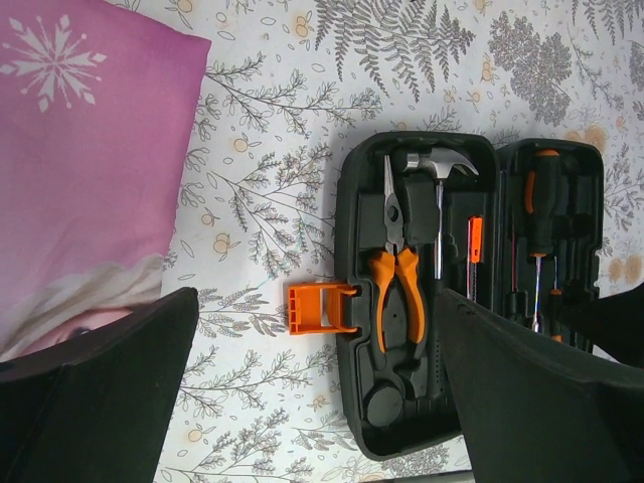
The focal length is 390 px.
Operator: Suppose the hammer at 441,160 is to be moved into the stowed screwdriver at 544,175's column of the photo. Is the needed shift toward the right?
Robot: yes
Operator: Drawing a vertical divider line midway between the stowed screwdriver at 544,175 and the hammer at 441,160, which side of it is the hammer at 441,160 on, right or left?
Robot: left
